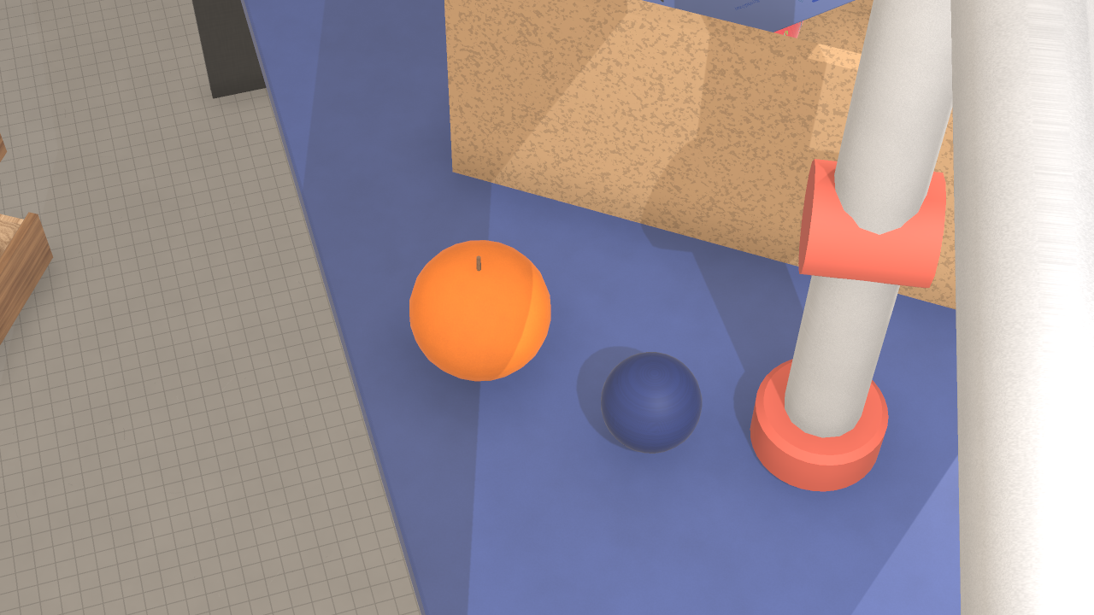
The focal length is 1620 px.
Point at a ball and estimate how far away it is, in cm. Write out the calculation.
Location: (651, 402)
Endpoints: (651, 352), (651, 453)
Span in pixels = 453 - 352 = 101 px
True span ≈ 5.5 cm
Distance from the camera = focal length * true span / span in pixels = 1620 * 5.5 / 101 = 88.2 cm
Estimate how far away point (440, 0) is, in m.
1.15
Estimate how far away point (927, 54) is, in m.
0.66
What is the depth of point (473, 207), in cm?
103.3
